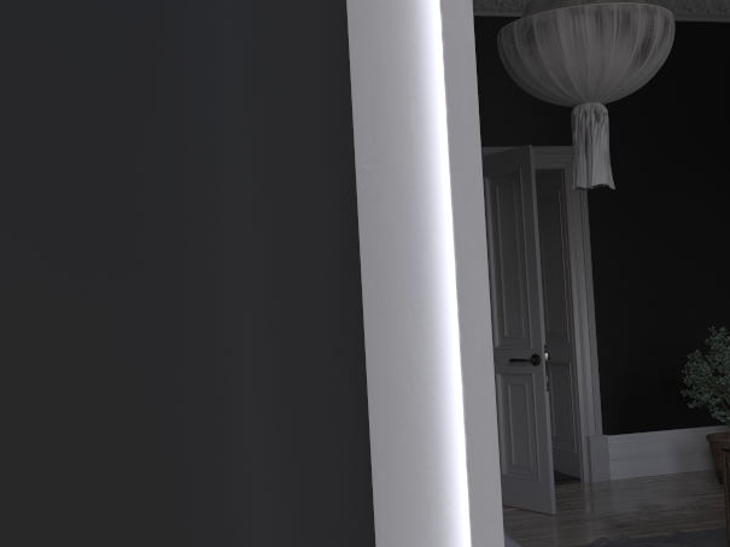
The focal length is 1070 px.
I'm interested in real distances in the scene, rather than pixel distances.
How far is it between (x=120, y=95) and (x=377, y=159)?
28 centimetres

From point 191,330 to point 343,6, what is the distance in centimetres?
40

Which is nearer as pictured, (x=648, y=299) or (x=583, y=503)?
(x=583, y=503)

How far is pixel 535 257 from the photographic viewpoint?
6.92 metres

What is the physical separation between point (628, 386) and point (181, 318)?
7486 mm

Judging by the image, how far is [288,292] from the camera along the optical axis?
115 centimetres

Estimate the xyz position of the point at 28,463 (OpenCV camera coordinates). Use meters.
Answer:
(-0.34, 0.19, 1.06)

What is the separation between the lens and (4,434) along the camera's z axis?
1056 millimetres

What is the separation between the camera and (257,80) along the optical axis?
3.77 ft

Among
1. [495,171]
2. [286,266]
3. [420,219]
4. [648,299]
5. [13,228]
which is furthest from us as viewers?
[648,299]

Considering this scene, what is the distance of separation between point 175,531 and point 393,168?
0.44 metres

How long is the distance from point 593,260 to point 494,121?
131 cm

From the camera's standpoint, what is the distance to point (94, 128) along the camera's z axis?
43.2 inches

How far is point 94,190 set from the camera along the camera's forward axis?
1.09 metres

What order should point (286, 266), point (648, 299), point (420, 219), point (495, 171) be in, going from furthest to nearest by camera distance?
point (648, 299) > point (495, 171) > point (286, 266) > point (420, 219)

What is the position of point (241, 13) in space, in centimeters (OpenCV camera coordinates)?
(-13, -28, 115)

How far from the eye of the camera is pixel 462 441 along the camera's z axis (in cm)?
91

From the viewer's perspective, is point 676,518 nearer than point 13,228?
No

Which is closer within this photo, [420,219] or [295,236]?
[420,219]

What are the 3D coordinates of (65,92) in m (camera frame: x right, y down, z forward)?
(-0.31, -0.19, 1.09)

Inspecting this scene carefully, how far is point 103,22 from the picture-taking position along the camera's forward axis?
3.62ft

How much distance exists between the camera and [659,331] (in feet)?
27.3

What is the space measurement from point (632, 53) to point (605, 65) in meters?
0.12
